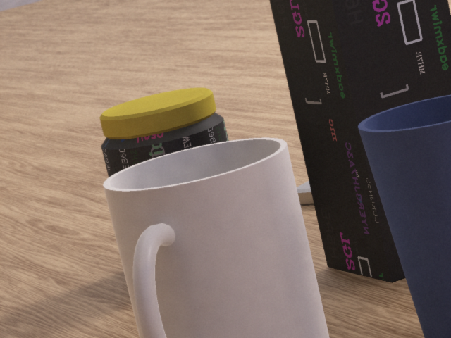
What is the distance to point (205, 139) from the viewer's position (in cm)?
111.7

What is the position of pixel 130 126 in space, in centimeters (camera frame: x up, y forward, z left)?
(2.6, 111.2, 5.9)

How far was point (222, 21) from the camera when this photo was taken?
2537 mm

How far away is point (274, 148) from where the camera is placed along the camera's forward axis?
2.888 ft

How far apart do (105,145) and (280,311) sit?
0.32 m

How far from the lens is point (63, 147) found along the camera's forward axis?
5.729 ft

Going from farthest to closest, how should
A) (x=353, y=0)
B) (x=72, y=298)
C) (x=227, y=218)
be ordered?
(x=72, y=298), (x=353, y=0), (x=227, y=218)

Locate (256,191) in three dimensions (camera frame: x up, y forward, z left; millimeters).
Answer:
(-10, 830, -14)

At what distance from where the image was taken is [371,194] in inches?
39.49

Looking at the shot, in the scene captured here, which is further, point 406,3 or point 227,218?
point 406,3

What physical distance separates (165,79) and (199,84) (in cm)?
11.5

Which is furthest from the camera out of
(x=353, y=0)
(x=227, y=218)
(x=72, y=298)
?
(x=72, y=298)

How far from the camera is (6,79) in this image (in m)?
2.43

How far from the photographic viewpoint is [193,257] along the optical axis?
828 mm

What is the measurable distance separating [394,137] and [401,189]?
0.087 ft

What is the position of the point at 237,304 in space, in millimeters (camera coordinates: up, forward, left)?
(-62, 832, -6)

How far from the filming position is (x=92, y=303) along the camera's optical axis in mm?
1117

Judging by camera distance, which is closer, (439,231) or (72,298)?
(439,231)

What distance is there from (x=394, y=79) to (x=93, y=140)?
77.9 centimetres

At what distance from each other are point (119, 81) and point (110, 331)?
3.670 ft

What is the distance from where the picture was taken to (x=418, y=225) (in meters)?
0.85

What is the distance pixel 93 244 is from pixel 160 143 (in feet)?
0.65

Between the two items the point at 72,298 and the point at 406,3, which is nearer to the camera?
the point at 406,3
